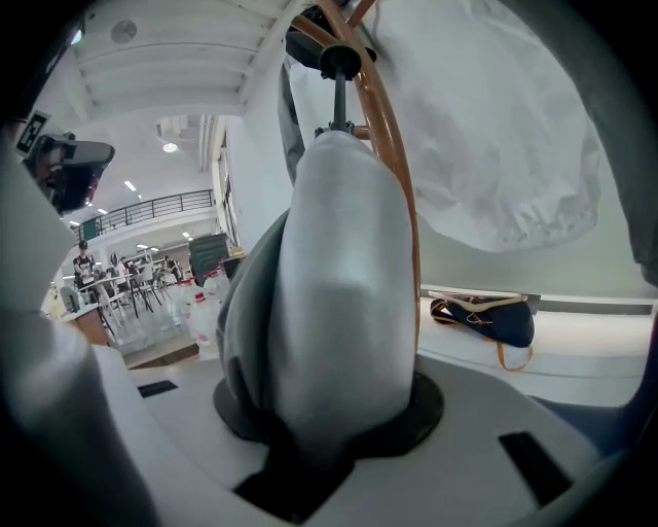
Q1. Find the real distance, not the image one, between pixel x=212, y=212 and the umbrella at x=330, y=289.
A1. approx. 276.9 inches

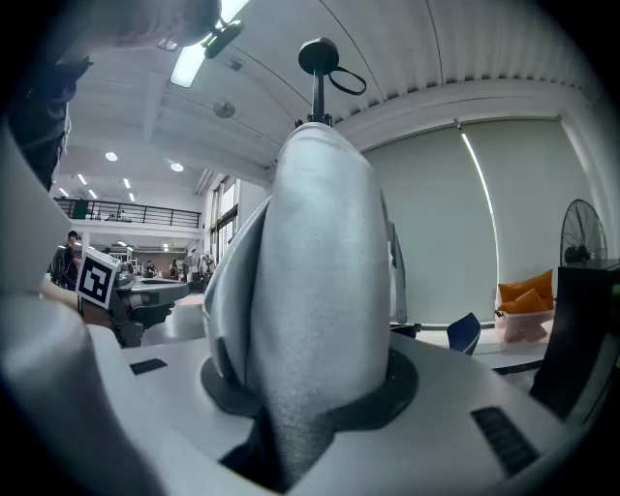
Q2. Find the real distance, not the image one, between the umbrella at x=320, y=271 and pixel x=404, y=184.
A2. approx. 69.4 inches

